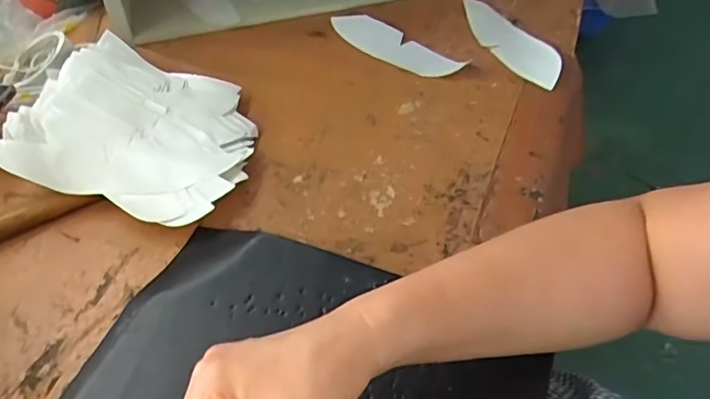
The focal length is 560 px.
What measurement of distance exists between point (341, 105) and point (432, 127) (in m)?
0.107

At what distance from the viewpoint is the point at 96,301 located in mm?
463

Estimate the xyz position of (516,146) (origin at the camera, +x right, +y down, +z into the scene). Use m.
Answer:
(0.163, -0.054, 0.577)

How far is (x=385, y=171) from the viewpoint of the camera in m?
0.567

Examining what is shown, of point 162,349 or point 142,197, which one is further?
point 142,197

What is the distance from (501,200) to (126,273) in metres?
0.350

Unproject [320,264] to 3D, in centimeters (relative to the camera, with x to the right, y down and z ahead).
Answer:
(-2.9, 5.5, 47.1)

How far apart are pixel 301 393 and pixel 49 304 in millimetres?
293

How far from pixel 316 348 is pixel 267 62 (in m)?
0.468

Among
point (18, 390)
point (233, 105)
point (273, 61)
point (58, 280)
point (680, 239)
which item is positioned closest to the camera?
point (680, 239)

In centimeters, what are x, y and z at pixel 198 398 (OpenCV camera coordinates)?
(-8.1, 10.3, 28.5)

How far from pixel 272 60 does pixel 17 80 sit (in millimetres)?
294

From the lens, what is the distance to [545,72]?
651 mm

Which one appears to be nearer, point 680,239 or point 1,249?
point 680,239

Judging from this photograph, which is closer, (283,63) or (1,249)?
(1,249)

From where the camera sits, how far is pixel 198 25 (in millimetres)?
762

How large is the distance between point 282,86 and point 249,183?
160 millimetres

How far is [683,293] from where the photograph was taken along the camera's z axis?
0.348 m

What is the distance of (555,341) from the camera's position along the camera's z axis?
369mm

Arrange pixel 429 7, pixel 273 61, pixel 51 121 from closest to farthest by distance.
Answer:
1. pixel 51 121
2. pixel 273 61
3. pixel 429 7

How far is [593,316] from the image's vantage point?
0.365 meters

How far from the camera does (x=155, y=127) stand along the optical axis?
57.6 centimetres

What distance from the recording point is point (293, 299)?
1.473ft
